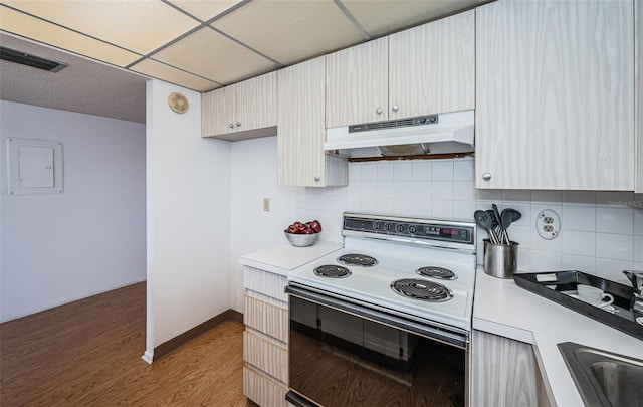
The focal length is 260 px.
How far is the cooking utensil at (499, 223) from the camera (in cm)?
132.4
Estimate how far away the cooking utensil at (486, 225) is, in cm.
137.8
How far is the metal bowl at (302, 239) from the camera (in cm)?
185.3
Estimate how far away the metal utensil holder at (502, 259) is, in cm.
126.2
